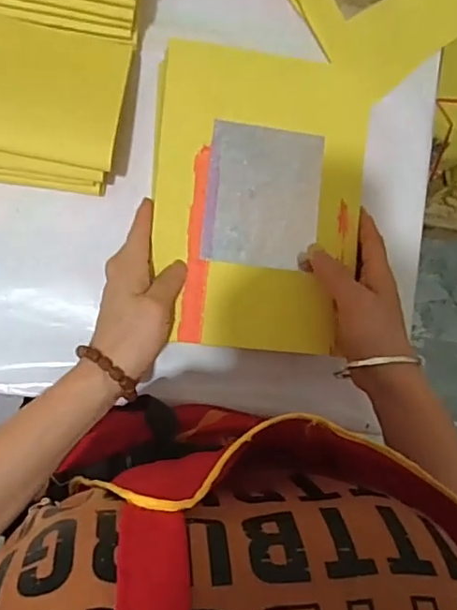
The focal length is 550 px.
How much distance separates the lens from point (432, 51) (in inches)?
20.27

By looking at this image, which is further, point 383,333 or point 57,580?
point 383,333

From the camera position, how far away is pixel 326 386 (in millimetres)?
483

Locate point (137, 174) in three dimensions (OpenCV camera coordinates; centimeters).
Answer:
(-7.8, -10.8, 47.6)

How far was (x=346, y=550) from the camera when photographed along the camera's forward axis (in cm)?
19.5

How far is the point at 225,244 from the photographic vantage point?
427 mm

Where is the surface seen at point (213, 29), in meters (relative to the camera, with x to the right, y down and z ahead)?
(-0.015, -0.237, 0.503)

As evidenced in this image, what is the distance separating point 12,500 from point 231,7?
0.43 metres

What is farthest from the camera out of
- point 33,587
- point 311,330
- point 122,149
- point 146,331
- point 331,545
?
point 122,149

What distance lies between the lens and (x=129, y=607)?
0.17 metres

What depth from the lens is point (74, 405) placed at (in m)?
0.35

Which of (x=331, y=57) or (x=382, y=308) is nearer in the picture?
(x=382, y=308)

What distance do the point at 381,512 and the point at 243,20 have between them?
0.44 meters

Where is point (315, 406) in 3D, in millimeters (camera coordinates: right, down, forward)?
(75, 90, 481)

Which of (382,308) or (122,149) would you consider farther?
(122,149)

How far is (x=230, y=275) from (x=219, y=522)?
241 millimetres

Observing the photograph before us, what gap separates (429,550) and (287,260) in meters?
0.26

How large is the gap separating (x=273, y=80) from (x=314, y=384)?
25.6 centimetres

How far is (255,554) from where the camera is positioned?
0.19 m

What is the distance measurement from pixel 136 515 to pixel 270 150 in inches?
12.57

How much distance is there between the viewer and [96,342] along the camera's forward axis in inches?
14.50

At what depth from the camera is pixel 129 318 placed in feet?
1.20

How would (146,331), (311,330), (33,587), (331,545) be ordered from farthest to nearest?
(311,330) > (146,331) > (331,545) > (33,587)
